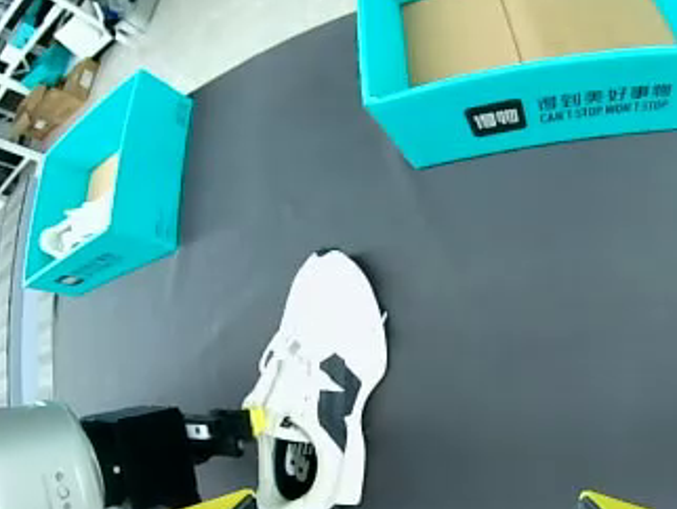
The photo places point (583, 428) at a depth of 13.8 in.
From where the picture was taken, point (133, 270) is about 29.0 in away.
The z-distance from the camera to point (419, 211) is 19.4 in.
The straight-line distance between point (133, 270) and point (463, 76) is 24.8 in.
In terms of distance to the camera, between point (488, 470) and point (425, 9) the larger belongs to point (425, 9).
